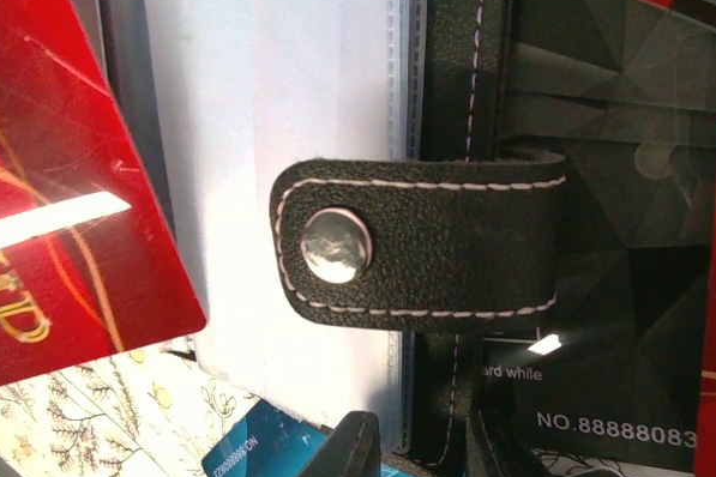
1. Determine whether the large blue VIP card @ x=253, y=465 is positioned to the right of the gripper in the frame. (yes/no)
No.
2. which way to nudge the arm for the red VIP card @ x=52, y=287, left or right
left
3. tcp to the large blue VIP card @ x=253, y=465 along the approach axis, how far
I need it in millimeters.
25
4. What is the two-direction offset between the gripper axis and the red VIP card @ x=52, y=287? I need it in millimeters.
71 to the left and 25 up
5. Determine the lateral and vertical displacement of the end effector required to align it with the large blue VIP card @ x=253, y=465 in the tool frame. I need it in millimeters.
46 to the left and 36 down
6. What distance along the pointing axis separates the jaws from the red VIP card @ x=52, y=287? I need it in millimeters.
10
